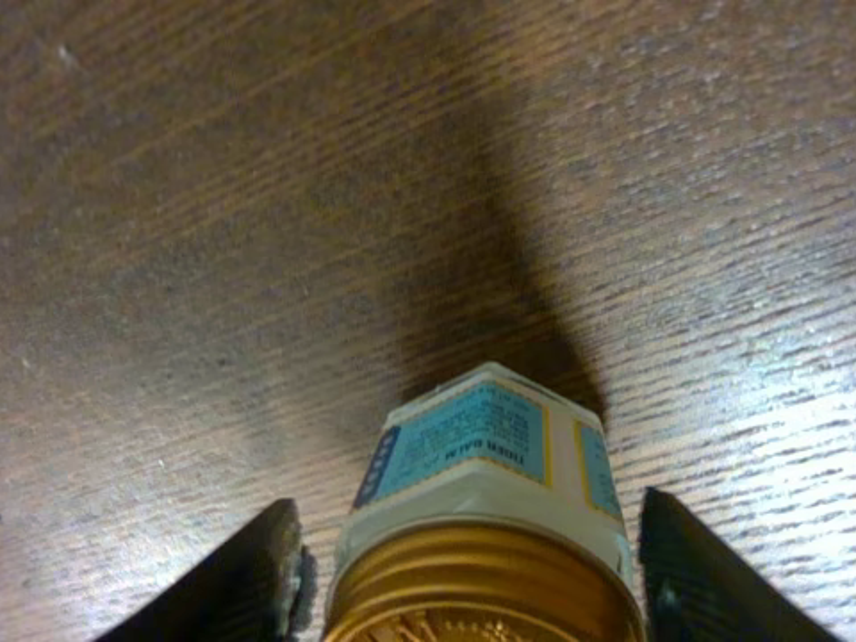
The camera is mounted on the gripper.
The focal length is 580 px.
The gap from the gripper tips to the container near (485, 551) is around 27 millimetres.
